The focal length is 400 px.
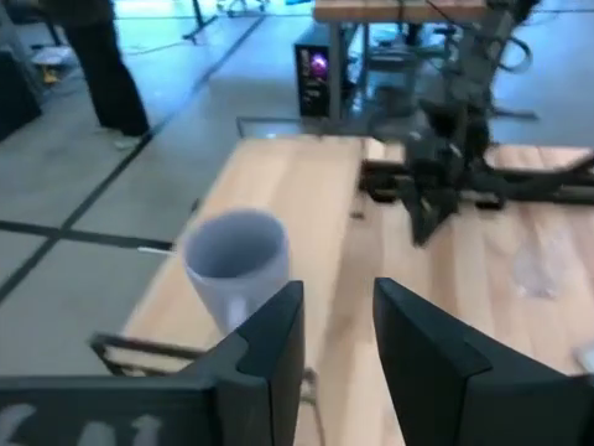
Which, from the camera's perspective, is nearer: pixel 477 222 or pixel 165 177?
pixel 477 222

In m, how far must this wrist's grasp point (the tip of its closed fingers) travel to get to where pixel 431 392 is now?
0.043

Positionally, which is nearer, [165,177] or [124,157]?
[165,177]

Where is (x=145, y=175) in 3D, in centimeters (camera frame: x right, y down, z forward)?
(-92.0, -28.9, 243.6)

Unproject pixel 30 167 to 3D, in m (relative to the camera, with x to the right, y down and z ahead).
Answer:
(-1.750, -0.362, 2.621)

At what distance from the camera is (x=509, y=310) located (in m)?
0.545

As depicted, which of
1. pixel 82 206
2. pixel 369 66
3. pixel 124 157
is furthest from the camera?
pixel 369 66

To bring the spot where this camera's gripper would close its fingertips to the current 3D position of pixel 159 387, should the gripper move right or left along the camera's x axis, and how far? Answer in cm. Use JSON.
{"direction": "left", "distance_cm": 2.3}

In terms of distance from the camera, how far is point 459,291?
1.887 ft

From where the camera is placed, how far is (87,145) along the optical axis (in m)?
2.788

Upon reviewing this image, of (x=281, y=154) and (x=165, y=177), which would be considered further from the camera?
(x=165, y=177)

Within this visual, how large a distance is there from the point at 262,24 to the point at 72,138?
8.602ft

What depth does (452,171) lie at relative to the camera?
0.539 m

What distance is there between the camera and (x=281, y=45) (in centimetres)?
397.6

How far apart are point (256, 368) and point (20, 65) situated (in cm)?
394.0

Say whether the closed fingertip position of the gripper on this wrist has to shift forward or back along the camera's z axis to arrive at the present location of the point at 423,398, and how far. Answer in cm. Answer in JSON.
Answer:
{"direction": "back", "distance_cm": 3.6}

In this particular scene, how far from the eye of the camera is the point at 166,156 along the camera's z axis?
2.578 meters

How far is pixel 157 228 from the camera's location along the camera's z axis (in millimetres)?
2050

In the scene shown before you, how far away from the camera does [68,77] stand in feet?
12.560

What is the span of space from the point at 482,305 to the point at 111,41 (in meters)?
2.514

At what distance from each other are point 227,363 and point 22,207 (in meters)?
2.737

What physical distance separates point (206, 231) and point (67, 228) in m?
2.098

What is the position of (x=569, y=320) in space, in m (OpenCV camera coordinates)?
(0.362, 0.129, 0.524)

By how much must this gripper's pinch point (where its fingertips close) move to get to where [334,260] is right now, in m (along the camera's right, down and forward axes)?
(0.031, 0.021, 0.331)

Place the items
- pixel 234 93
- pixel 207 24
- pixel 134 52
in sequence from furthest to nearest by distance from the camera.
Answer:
1. pixel 207 24
2. pixel 134 52
3. pixel 234 93

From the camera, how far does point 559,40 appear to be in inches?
134.94

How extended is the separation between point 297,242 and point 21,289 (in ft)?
6.101
